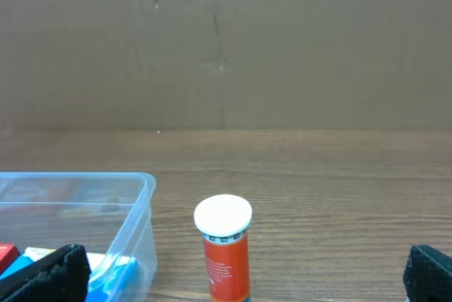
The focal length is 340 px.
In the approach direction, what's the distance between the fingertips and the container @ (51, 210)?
Approximately 20.8 centimetres.

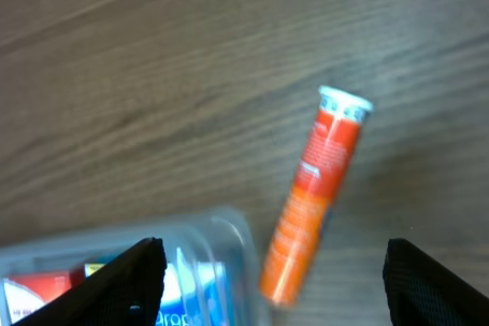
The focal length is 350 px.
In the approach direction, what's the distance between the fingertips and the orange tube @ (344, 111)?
Approximately 11.3 centimetres.

